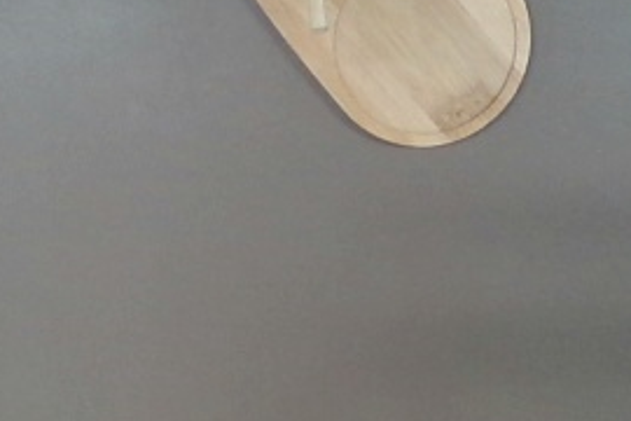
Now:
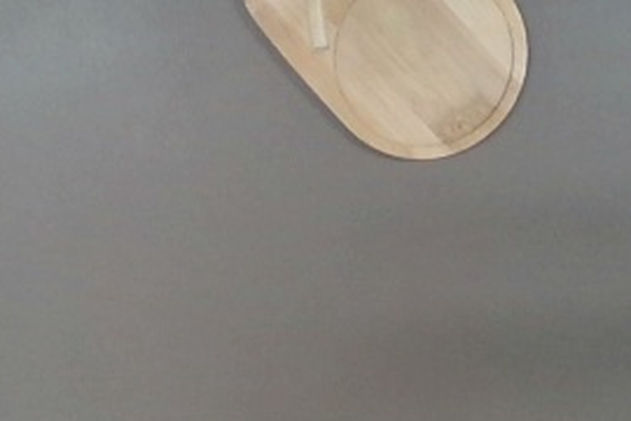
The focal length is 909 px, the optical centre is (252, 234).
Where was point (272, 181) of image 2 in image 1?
[266, 162]
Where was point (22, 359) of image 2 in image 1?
[6, 332]
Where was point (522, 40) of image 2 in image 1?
[525, 30]
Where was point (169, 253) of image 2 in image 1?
[159, 231]
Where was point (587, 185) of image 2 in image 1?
[585, 180]
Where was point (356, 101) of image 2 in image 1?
[354, 85]
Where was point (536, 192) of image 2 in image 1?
[532, 185]
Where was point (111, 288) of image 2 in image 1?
[99, 265]
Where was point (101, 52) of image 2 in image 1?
[98, 24]
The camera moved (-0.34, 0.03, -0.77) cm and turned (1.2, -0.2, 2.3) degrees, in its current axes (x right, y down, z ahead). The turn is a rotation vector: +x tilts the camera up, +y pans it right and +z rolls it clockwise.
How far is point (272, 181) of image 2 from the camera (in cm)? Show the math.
Match in image 1: (266, 162)
Lens distortion: small
With the camera's turn undone = (266, 162) rotated by (-1.2, 0.2, -2.3) degrees = (267, 181)
Disparity in x = 267 − 272 = -5 px, too small to triangulate
Depth ≈ 63.1 cm
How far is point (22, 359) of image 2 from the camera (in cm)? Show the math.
Match in image 1: (6, 332)
Lens distortion: small
With the camera's turn undone = (6, 332) rotated by (-1.2, 0.2, -2.3) degrees = (13, 361)
Disparity in x = 13 − 22 = -9 px, too small to triangulate
Depth ≈ 65.6 cm
